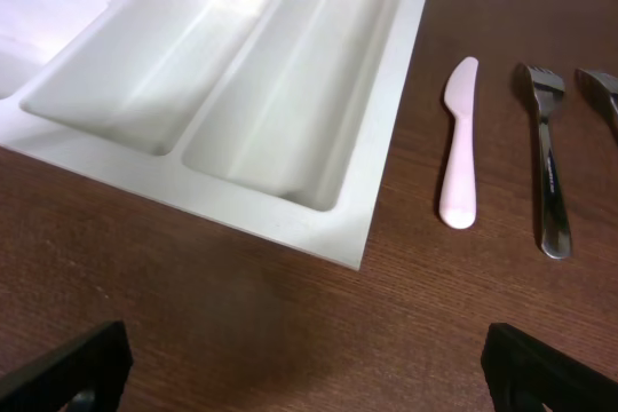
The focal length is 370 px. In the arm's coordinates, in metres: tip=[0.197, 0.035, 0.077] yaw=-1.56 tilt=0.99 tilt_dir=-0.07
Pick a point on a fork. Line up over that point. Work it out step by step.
Fork: pixel (548, 86)
Where the gripper would land: (277, 382)
Error right in the picture ≈ 0.199 m
Error up in the picture ≈ 0.210 m
Picture right, in the arm's axes = (cos(yaw), sin(yaw)) = (cos(-1.56), sin(-1.56)) = (0.011, -1.000)
Picture up, in the arm's axes = (-sin(yaw), cos(yaw)) = (1.000, 0.011)
Move = error right * picture right + error up * picture up = 0.199 * (0.011, -1.000) + 0.210 * (1.000, 0.011) = (0.212, -0.197) m
Goal = tip + move = (0.197, 0.035) + (0.212, -0.197) = (0.409, -0.162) m
Distance to move = sqrt(0.212^2 + (-0.197)^2) = 0.289 m
Lined up to begin with (within 0.02 m)? 0.289 >= 0.02, so no
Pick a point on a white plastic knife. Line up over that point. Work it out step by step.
White plastic knife: pixel (459, 181)
Where the gripper would land: (277, 382)
Error right in the picture ≈ 0.110 m
Error up in the picture ≈ 0.119 m
Picture right, in the arm's axes = (cos(yaw), sin(yaw)) = (cos(-1.56), sin(-1.56)) = (0.011, -1.000)
Picture up, in the arm's axes = (-sin(yaw), cos(yaw)) = (1.000, 0.011)
Move = error right * picture right + error up * picture up = 0.110 * (0.011, -1.000) + 0.119 * (1.000, 0.011) = (0.120, -0.109) m
Goal = tip + move = (0.197, 0.035) + (0.120, -0.109) = (0.317, -0.074) m
Distance to move = sqrt(0.120^2 + (-0.109)^2) = 0.162 m
Lined up to begin with (within 0.02 m)? 0.162 >= 0.02, so no
